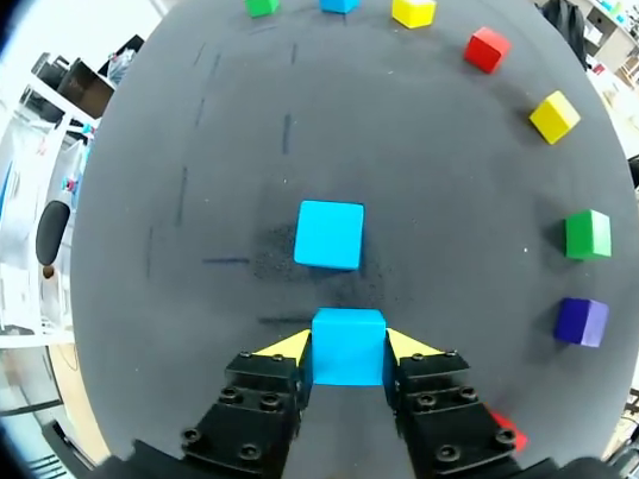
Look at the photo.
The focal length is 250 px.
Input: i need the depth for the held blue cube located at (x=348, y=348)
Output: 96 mm.
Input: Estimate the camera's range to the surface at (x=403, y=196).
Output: 142 mm.
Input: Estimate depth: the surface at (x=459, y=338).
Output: 123 mm.
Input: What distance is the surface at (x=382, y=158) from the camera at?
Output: 148 mm.
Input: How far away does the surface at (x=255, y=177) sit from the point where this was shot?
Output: 160 mm.
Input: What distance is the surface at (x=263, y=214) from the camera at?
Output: 154 mm.
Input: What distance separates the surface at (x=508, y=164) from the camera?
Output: 133 mm.
